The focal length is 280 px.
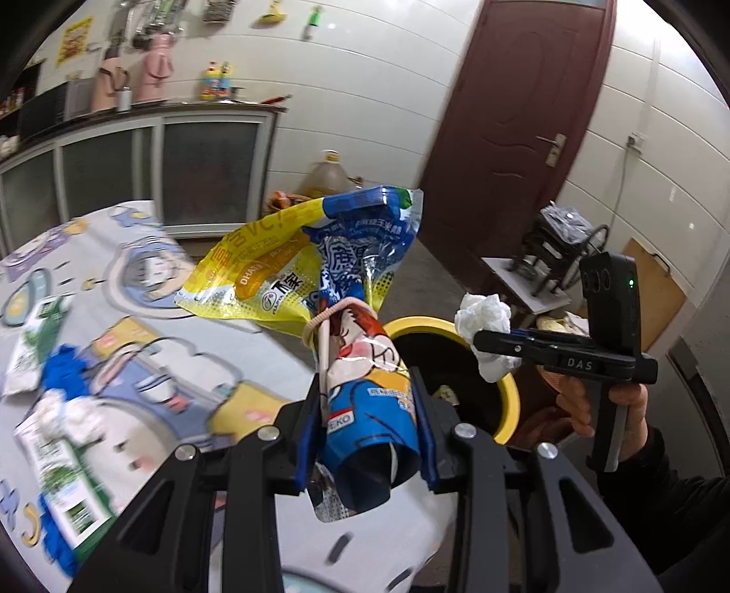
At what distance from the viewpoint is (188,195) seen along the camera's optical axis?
3.261 ft

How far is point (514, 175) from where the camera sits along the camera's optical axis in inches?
47.99

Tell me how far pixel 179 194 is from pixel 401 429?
52.49 inches

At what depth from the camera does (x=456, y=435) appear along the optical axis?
74 mm

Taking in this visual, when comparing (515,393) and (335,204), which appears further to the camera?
(515,393)

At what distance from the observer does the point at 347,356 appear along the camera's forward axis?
0.341 feet

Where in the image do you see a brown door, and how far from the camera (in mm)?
(516, 127), 1125 mm

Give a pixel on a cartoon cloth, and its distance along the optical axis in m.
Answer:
(137, 346), 0.233 m

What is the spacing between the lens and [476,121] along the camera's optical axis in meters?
1.368

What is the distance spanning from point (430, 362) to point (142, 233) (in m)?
0.608

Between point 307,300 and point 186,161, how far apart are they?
3.967 feet

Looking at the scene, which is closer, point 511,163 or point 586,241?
point 586,241

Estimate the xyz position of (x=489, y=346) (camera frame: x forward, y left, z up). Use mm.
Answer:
(217, -104, -30)

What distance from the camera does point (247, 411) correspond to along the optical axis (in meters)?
0.232

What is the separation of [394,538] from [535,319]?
100.4cm

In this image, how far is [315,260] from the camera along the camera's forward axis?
14.1cm

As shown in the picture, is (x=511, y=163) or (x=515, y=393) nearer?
(x=515, y=393)

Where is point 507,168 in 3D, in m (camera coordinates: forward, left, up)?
(1.257, -0.781, 0.781)

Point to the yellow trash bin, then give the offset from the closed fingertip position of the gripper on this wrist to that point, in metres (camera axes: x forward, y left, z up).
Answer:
[507, 397], offset (0.279, -0.238, -0.110)

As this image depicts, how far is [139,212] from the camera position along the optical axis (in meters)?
0.439
